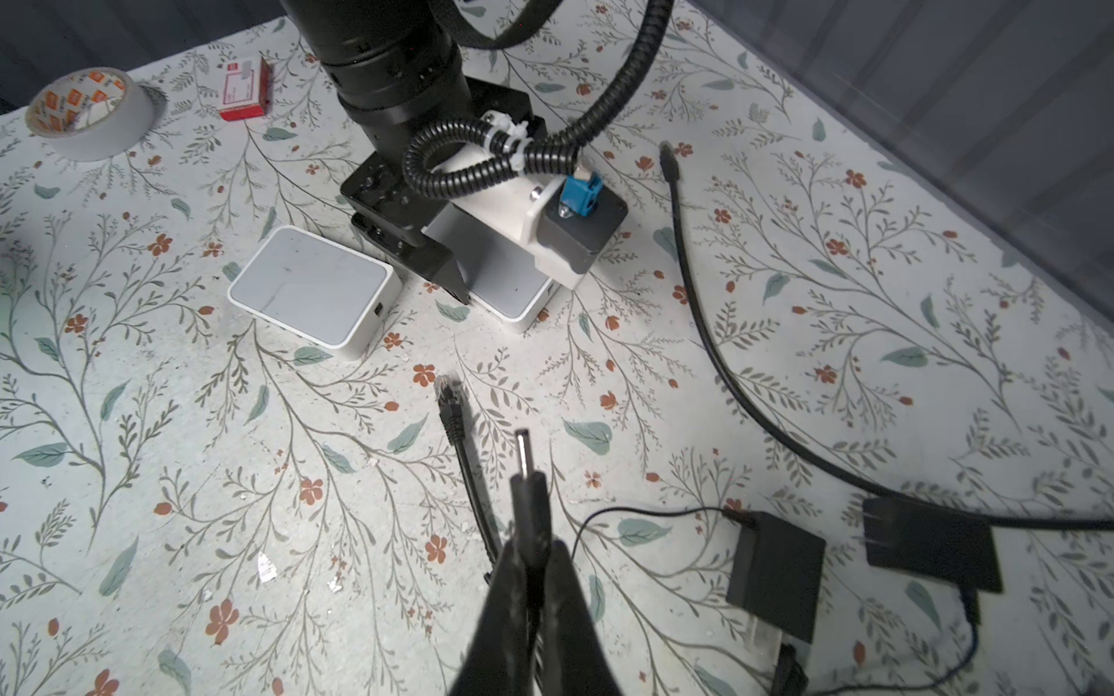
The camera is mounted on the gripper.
the small red box @ <245, 91> aperture needed (cm): 4.2
the tape roll @ <91, 115> depth estimate (cm): 38.4
the black barrel plug @ <527, 476> camera depth (cm): 8.4
